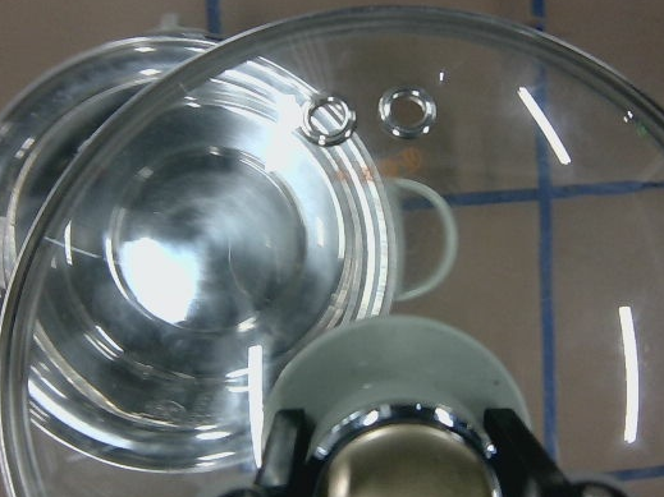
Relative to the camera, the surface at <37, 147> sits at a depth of 328 mm.
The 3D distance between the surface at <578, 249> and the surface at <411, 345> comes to 353 mm.
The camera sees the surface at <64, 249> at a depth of 191 mm.
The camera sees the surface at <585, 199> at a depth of 452 mm.
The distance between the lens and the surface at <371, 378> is 148 mm.
